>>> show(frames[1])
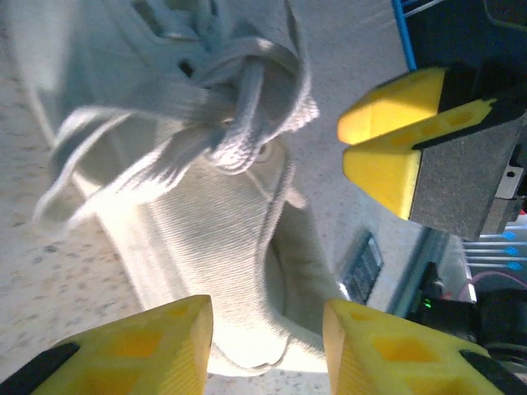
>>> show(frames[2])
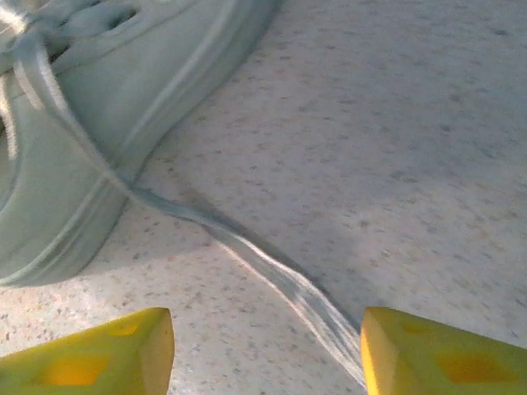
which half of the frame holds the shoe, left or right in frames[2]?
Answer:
left
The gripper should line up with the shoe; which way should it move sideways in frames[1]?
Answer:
left
